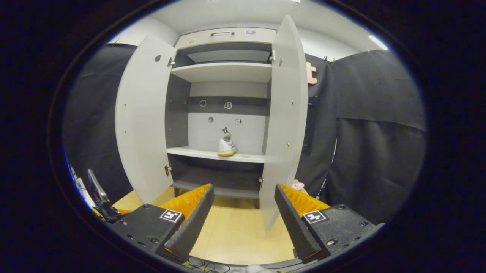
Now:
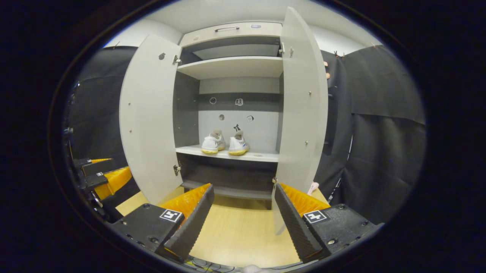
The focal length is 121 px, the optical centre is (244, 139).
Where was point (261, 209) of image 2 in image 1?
[249, 207]
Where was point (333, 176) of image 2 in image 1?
[319, 177]
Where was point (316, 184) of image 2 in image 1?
[301, 185]
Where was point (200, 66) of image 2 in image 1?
[193, 70]
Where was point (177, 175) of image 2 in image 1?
[167, 175]
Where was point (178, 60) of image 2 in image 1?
[173, 63]
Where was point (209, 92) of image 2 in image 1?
[200, 95]
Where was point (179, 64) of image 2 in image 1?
[173, 67]
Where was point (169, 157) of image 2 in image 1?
[160, 158]
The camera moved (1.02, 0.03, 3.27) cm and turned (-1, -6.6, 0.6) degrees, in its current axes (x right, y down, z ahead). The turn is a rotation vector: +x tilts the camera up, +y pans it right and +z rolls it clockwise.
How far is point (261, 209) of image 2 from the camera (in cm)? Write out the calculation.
Same point in image 1: (249, 207)
Lens distortion: too large to triangulate
Depth ≈ 51.8 cm
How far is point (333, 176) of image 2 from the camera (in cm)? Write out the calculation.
Same point in image 1: (319, 177)
Lens distortion: too large to triangulate
Depth ≈ 92.6 cm
